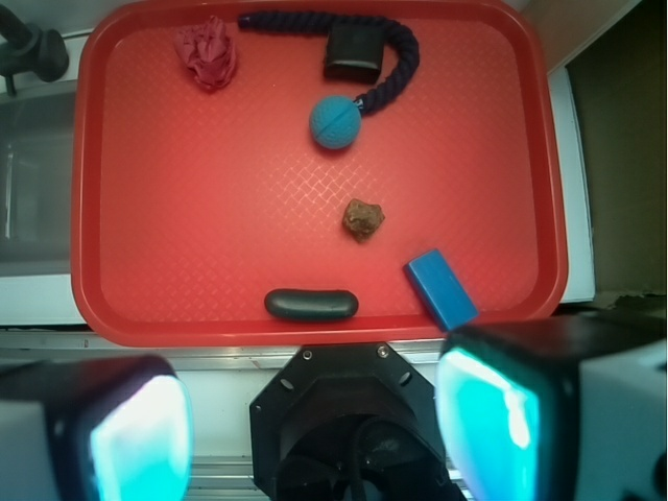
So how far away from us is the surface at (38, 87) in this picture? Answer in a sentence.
The distance between the lens and the surface at (38, 87) is 29.1 centimeters.

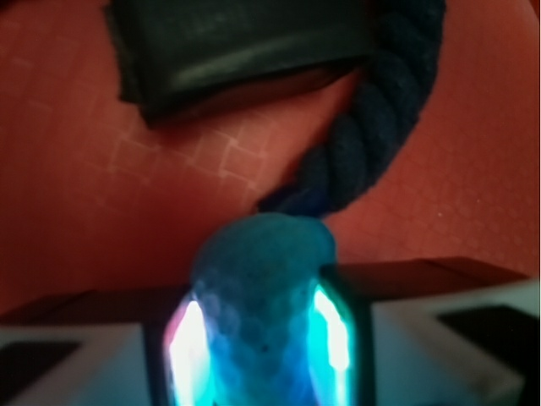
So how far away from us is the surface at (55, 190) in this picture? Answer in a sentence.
The distance between the lens and the surface at (55, 190) is 6.2 centimeters.

